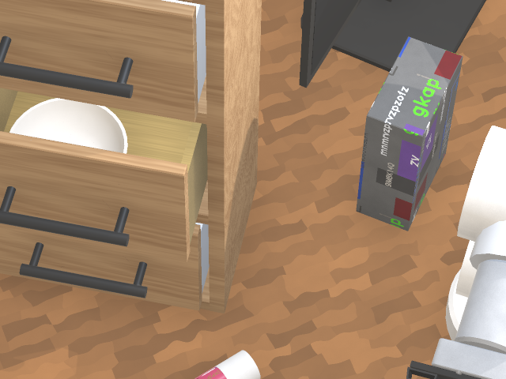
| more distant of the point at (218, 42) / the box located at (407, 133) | The box located at (407, 133). |
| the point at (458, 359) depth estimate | 1.53 m. |
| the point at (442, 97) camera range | 1.75 m. |
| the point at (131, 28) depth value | 1.43 m. |
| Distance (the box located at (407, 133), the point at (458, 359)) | 0.28 m. |
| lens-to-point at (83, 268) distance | 1.76 m. |
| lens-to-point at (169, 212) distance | 1.57 m. |
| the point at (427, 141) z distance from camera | 1.76 m. |
